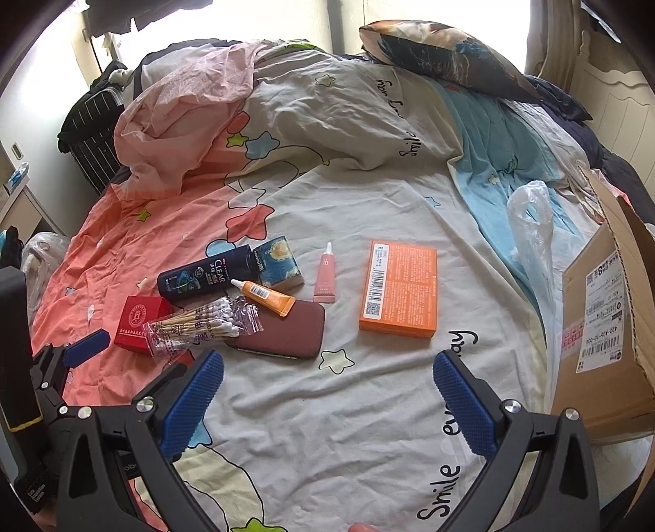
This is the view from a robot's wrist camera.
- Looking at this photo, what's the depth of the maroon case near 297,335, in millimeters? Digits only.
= 240
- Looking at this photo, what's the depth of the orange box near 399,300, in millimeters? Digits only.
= 238
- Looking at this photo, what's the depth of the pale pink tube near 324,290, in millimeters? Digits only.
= 273
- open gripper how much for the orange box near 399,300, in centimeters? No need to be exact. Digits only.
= 7
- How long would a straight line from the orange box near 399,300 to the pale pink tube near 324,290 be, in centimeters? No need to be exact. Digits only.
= 8
